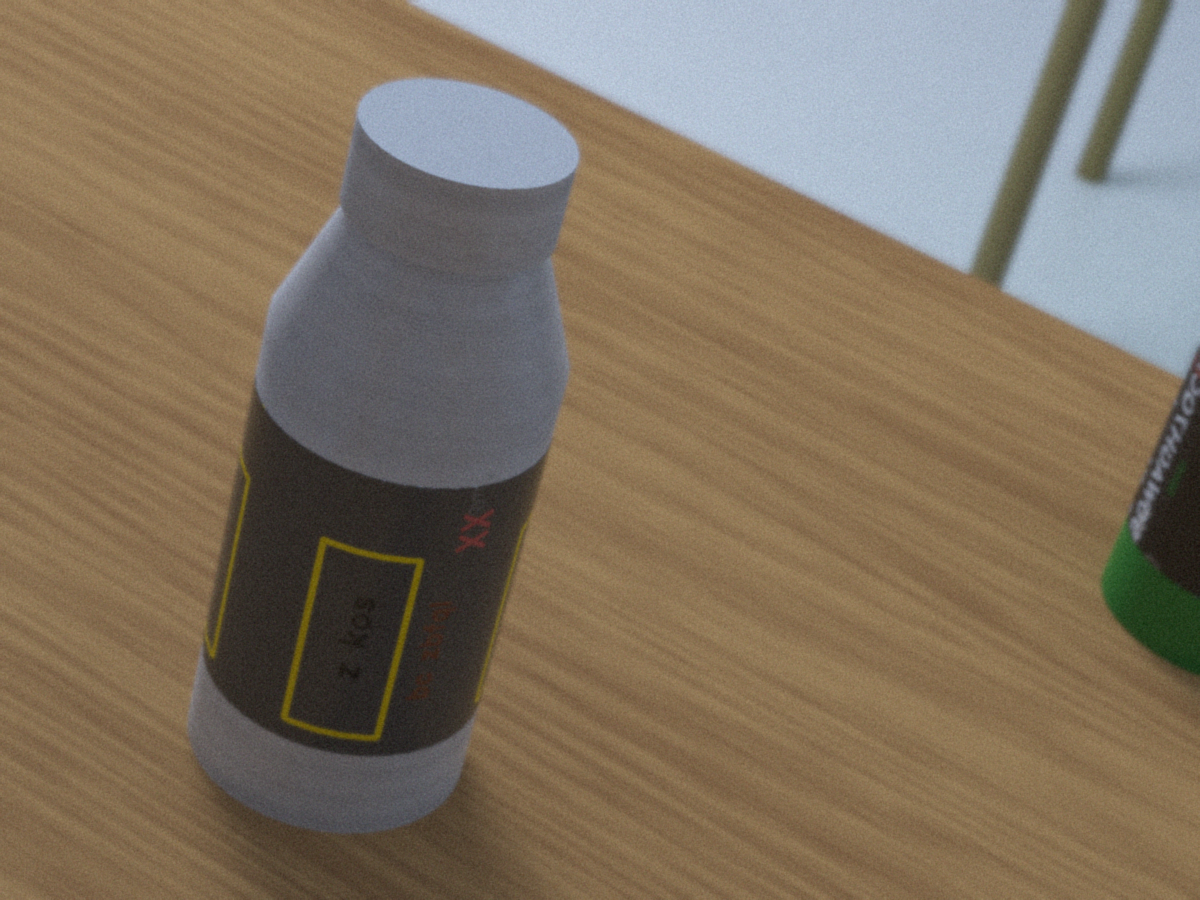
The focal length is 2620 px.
Q1. At what distance from the camera does the bottle near (389, 466) appear? I need it in m. Roughly is fine.
A1. 0.35m.

Q2. Which of these two is further from the camera: the point at (438, 263), the point at (134, 24)?
A2. The point at (134, 24).

Q3. Is the point at (434, 413) at a shallower depth than the point at (164, 374)? Return a boolean.
A3. True

Q4. Please give distance of the point at (434, 413) from the bottle near (389, 466). I need it in m. Roughly is fine.
A4. 0.01m.

Q5. I'm trying to tell which is farther from the camera, the point at (405, 254) or the point at (762, 528).
A5. The point at (762, 528).

